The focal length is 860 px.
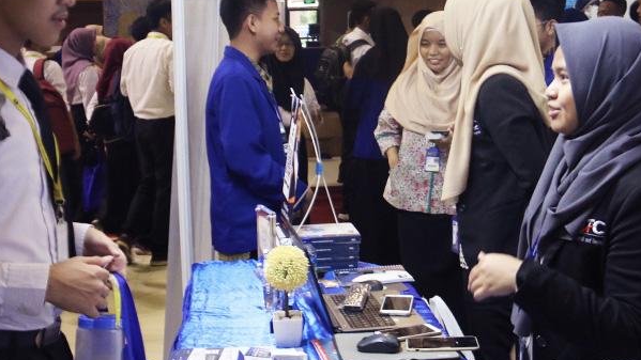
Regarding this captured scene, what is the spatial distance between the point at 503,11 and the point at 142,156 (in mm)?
3614

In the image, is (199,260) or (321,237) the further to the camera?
(199,260)

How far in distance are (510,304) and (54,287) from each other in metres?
1.42

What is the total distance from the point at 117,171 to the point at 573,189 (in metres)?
5.01

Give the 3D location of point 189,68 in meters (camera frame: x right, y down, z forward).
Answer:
(-0.56, -0.48, 3.71)

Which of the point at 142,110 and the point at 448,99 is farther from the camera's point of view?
the point at 142,110

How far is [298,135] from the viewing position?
8.88 feet

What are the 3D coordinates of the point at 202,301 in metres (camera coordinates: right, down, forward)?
(-0.33, 0.34, 2.42)

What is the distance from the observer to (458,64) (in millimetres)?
3252

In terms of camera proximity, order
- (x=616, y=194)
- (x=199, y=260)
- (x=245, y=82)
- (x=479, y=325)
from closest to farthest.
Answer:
1. (x=616, y=194)
2. (x=479, y=325)
3. (x=245, y=82)
4. (x=199, y=260)

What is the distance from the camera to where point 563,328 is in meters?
1.51

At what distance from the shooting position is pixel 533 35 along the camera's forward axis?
2.53 meters

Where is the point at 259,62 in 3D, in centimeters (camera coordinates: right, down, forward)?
(-27, -51, 372)

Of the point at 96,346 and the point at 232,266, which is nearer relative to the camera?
the point at 96,346

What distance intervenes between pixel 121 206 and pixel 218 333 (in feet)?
14.2

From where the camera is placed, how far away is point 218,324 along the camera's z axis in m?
2.21

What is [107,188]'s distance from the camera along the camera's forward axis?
626 cm

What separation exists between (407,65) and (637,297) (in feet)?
7.46

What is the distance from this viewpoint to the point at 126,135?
605cm

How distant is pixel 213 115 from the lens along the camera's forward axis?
3075mm

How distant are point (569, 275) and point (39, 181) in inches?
37.9

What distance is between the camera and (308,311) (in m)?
2.23

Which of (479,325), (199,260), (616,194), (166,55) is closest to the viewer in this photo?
(616,194)
